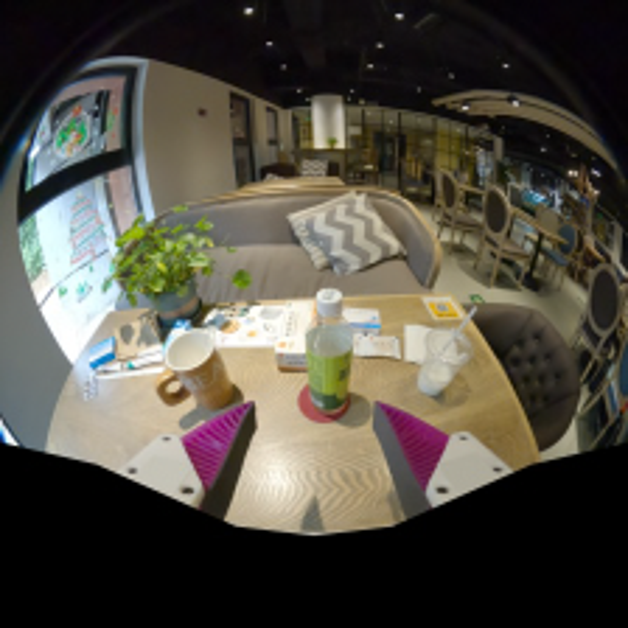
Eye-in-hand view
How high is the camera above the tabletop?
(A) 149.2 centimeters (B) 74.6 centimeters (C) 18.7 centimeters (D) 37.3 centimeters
D
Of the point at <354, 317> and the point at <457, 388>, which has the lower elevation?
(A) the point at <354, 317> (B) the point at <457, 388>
B
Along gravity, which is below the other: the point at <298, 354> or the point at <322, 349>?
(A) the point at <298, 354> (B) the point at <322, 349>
A
